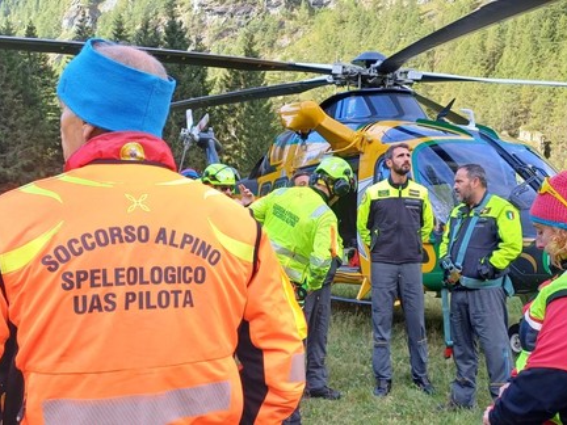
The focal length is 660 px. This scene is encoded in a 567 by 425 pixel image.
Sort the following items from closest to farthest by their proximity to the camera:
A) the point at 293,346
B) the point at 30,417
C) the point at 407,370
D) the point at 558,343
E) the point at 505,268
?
the point at 30,417
the point at 293,346
the point at 558,343
the point at 505,268
the point at 407,370

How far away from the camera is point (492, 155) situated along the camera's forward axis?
7063mm

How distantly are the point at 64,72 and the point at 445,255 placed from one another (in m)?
4.37

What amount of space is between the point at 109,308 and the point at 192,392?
24 cm

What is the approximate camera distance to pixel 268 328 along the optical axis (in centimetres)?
151

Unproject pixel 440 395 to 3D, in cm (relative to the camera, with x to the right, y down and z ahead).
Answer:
(134, 157, 559)

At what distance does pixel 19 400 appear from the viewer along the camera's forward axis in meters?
1.39

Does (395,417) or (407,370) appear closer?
(395,417)

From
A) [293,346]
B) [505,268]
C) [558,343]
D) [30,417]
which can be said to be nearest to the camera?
[30,417]

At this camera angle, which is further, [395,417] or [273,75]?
[273,75]

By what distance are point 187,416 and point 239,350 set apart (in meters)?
0.22

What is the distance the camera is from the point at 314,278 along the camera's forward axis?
5.20 m

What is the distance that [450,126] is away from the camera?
7635mm

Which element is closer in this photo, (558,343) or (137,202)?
(137,202)

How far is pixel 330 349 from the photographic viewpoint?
281 inches

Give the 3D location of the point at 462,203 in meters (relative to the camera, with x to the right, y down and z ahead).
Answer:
(1.48, -0.07, 5.39)

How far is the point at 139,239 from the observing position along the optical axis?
1366 millimetres

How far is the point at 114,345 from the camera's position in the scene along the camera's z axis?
1.32m

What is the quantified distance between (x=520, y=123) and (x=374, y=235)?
7629cm

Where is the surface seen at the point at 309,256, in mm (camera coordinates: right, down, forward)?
(207, 354, 5297)

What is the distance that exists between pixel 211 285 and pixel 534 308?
4.00ft

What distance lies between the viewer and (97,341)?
132 cm

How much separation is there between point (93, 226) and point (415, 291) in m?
4.82
